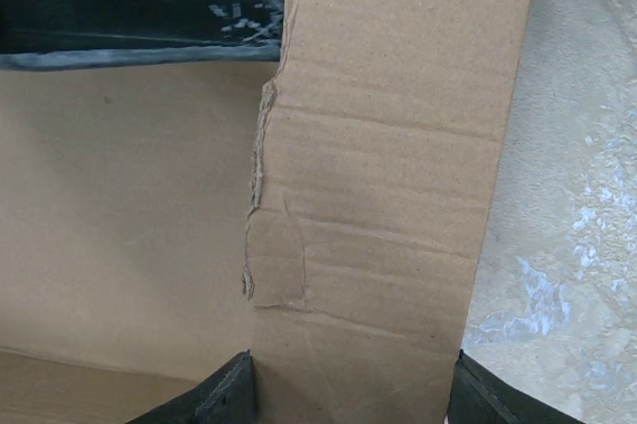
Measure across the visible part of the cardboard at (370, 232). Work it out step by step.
Real size ≈ 5.9 cm
Endpoints: (254, 211), (479, 252)
Size in pixels = √((479 - 254)² + (252 - 211)²) = 229 px
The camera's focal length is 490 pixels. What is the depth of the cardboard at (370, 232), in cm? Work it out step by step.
Distance from the camera = focal length × real size / size in pixels = 490 × 5.9 / 229 = 12.6 cm
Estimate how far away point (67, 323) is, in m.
0.206
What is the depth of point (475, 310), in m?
0.191
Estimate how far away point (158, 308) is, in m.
0.201
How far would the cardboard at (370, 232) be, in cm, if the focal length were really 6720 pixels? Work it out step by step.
Distance from the camera = focal length × real size / size in pixels = 6720 × 5.9 / 229 = 173.1 cm
